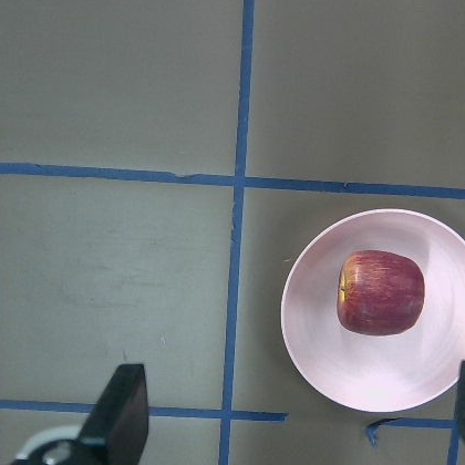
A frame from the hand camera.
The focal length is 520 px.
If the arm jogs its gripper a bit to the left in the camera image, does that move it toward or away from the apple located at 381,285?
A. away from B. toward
A. away from

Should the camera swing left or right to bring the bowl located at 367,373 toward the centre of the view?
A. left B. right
B. right

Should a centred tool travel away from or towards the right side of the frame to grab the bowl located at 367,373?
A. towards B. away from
A. towards

